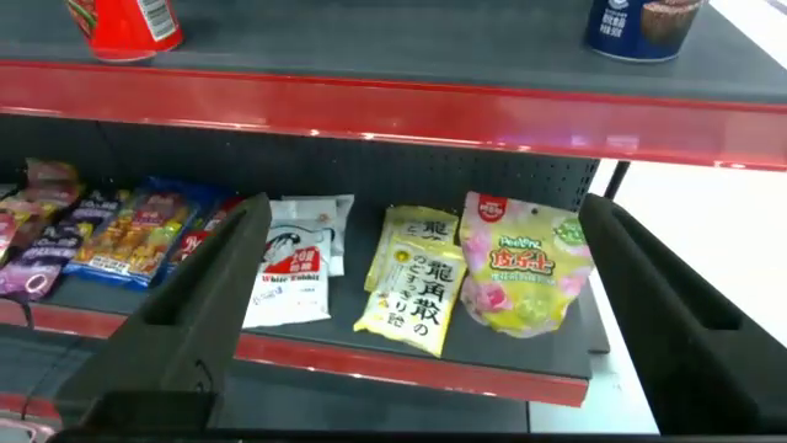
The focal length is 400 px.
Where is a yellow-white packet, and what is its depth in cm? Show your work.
Pixel: (408, 309)
Endpoints: (380, 280), (454, 303)
Size in the image = sqrt((454 - 380)^2 + (303 - 280)^2) = 77 px
Physical size ≈ 11.9 cm
Distance from the camera = focal length * physical size / size in the image = 400 * 11.9 / 77 = 61.8 cm
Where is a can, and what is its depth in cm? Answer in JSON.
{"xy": [637, 28], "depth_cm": 26.5}
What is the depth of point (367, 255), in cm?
70.0
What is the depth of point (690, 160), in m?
0.258
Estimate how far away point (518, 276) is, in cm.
53.3
